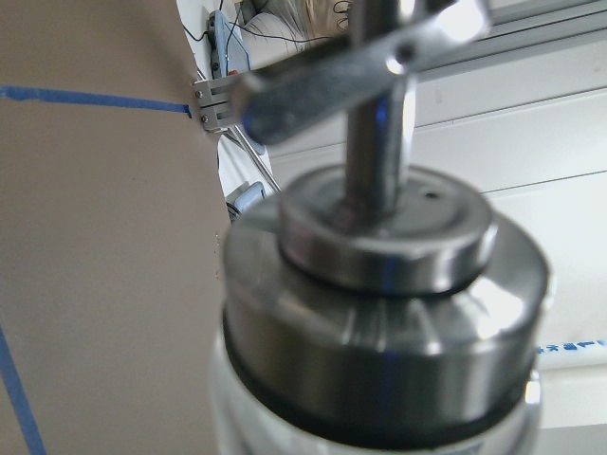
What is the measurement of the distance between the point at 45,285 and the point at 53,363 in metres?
0.052

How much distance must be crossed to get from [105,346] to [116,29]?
30.5cm

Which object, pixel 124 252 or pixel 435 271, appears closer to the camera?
pixel 435 271

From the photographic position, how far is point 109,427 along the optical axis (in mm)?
331

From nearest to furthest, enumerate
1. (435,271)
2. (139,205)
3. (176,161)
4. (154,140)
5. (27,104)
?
1. (435,271)
2. (27,104)
3. (139,205)
4. (154,140)
5. (176,161)

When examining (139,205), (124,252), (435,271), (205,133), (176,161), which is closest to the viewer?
(435,271)

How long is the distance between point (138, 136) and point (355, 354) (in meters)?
0.381

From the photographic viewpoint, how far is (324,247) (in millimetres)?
148

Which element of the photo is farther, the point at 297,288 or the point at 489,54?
the point at 489,54

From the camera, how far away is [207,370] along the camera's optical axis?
49.7 cm

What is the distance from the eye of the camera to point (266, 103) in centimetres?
13.0

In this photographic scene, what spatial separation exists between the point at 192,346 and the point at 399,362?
382mm

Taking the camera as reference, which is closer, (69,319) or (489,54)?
(69,319)

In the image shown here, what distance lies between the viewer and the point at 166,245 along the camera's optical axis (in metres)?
0.458

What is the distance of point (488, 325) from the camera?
149 millimetres

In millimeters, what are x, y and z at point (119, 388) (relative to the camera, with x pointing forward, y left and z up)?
(349, 148, -129)

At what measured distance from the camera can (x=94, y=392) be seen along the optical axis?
0.322 m

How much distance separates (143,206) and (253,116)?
33.1cm

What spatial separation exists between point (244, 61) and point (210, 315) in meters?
0.800

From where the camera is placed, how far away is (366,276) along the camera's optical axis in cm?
14.7

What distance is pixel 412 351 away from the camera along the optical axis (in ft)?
0.440

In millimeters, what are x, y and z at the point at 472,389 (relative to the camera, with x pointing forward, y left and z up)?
(149, -57, -55)

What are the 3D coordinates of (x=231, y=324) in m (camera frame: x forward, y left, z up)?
(0.159, 0.026, -0.036)
